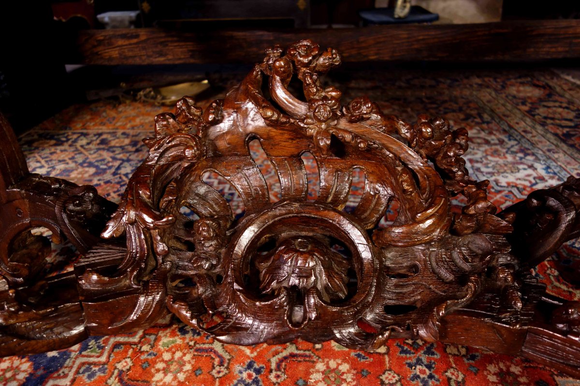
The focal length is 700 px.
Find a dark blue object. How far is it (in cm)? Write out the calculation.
Location: (391, 18)
Opposite edges: (359, 15), (438, 15)
Apparent size = 438 - 359 = 79 px
True size ~ 38.0 cm
Depth = focal length * true size / apparent size = 700 * 38.0 / 79 = 336.7 cm
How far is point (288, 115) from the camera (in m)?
1.187
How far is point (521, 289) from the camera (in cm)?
119.3
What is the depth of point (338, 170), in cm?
124.6
